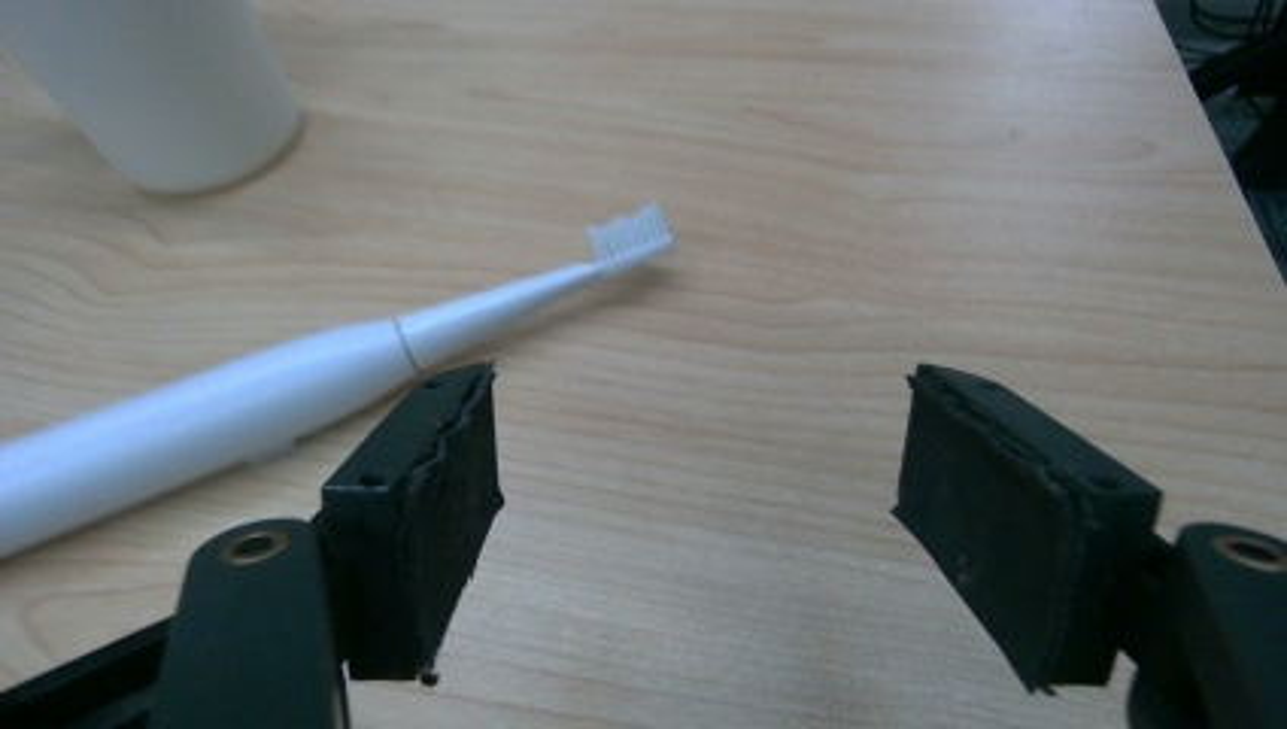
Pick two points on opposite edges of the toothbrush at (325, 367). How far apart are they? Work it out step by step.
Real size: about 2.3 cm
Opposite edges: (313, 334), (343, 413)
Size in pixels = sqrt((343 - 313)^2 + (413 - 334)^2) = 85 px
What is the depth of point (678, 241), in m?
0.211
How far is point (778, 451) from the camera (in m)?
0.163
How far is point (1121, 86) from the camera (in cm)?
24.5
